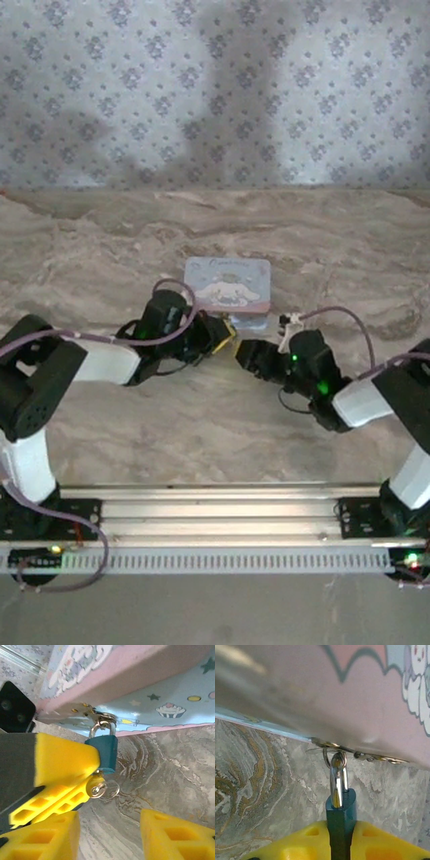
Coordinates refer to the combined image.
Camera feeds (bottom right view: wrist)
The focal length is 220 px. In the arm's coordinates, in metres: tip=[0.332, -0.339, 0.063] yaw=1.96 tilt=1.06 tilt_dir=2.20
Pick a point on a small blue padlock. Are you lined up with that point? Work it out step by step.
Small blue padlock: pixel (341, 826)
Spot straight below the gripper: (264, 808)
Error right in the image ≈ -0.011 m (measured in the arm's xy plane; from this camera angle, the point appears right of the landing spot)
Error up in the image ≈ 0.012 m (measured in the arm's xy plane; from this camera angle, the point appears below the landing spot)
Image right, in the arm's axes = (cos(yaw), sin(yaw)) = (cos(1.96), sin(1.96)) = (-0.379, 0.925)
Image up, in the arm's axes = (-sin(yaw), cos(yaw)) = (-0.925, -0.379)
Move = error right * image right + error up * image up = -0.011 * (-0.379, 0.925) + 0.012 * (-0.925, -0.379) = (-0.007, -0.015) m
New position = tip + move = (0.332, -0.339) + (-0.007, -0.015) = (0.325, -0.354) m
Distance to move = sqrt((-0.007)^2 + (-0.015)^2) = 0.017 m
Lined up (within 0.02 m)? 0.017 < 0.02, so yes
